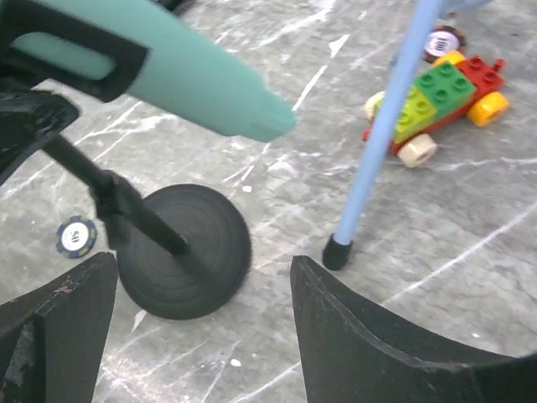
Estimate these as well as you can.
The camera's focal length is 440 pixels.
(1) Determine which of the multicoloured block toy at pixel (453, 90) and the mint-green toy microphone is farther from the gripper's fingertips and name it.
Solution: the multicoloured block toy
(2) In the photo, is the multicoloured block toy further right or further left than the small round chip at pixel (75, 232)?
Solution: right
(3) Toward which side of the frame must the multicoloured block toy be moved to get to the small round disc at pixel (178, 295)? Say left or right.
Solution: left
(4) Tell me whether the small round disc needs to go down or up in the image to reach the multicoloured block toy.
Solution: up
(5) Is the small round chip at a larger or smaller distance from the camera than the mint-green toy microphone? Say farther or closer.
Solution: farther
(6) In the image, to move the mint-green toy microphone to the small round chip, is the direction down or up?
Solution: down
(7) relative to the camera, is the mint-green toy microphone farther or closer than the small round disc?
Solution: closer
